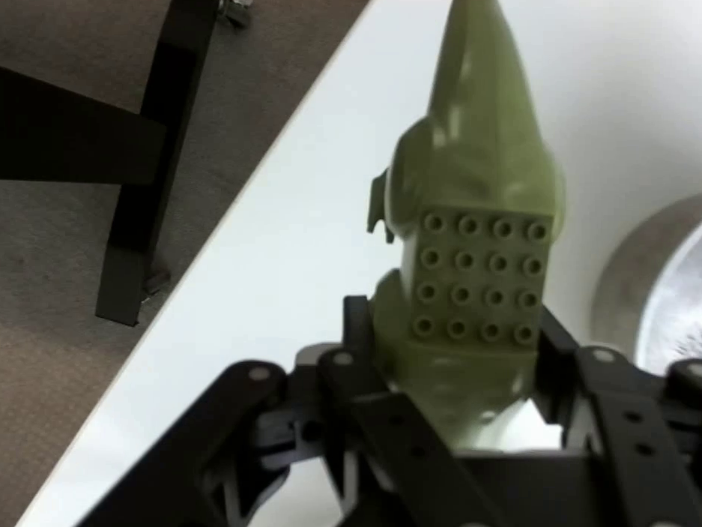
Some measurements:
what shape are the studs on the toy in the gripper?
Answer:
round, with hollow centres
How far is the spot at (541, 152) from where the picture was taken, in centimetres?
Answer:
13.3 cm
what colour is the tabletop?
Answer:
white
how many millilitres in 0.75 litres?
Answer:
0.75 litres is 750 millilitres.
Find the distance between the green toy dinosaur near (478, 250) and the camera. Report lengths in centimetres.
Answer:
13.3 cm
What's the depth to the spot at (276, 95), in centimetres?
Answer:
98.3 cm
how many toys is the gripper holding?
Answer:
The gripper is holding one toy.
